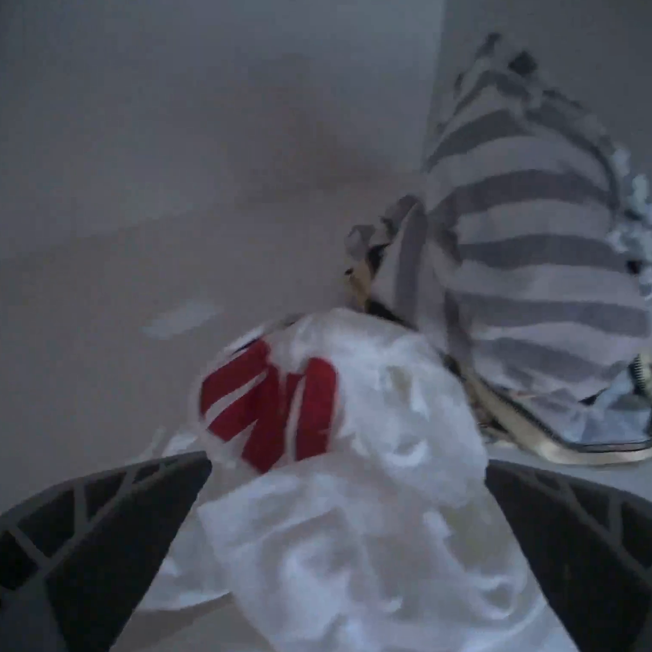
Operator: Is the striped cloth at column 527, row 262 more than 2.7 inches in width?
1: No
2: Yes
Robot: 2
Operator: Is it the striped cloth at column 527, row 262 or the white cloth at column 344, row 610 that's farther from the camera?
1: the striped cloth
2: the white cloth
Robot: 1
